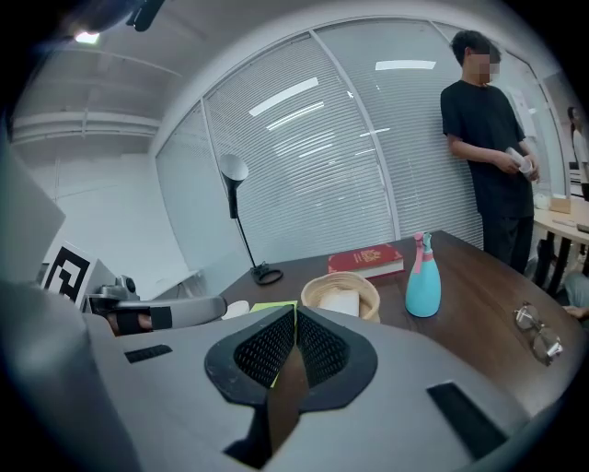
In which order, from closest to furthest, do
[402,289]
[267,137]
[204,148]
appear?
1. [402,289]
2. [267,137]
3. [204,148]

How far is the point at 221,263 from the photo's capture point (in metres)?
1.24

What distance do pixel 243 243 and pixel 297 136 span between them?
2.800 ft

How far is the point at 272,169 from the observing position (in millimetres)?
824

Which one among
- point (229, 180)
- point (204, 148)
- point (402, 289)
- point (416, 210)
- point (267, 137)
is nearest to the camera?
point (402, 289)

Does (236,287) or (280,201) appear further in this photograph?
(280,201)

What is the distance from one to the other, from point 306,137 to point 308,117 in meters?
0.13

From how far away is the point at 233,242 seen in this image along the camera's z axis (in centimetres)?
110.9

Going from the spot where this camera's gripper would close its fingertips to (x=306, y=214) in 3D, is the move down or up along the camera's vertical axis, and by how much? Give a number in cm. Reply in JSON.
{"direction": "up", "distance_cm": 19.5}

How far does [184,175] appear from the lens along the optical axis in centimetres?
111.3

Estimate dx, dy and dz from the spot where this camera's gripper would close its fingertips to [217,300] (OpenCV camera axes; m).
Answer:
(-0.074, 0.013, 0.019)

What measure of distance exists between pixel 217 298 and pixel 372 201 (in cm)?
80.8

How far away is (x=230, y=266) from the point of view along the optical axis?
120.7 centimetres

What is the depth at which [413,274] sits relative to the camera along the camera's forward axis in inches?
9.36

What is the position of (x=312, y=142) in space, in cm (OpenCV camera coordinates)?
(9.8, -55.0, 70.9)

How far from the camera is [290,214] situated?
2.855ft

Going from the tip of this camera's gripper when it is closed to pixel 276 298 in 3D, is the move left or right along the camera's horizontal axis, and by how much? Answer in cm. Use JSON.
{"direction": "left", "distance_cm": 6.5}

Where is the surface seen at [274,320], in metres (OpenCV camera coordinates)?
(-0.014, 0.058, 0.088)

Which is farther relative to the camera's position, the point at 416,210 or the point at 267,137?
the point at 267,137

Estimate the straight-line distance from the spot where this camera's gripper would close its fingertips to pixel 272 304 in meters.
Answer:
0.36

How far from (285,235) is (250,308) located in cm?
53.3

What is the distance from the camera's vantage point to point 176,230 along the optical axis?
1.39 metres

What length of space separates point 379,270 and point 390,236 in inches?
16.37

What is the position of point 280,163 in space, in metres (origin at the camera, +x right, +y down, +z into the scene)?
(-0.094, -0.459, 0.801)

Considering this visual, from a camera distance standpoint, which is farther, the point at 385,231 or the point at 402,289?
the point at 385,231

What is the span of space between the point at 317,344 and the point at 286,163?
2.899 feet

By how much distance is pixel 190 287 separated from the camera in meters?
1.44
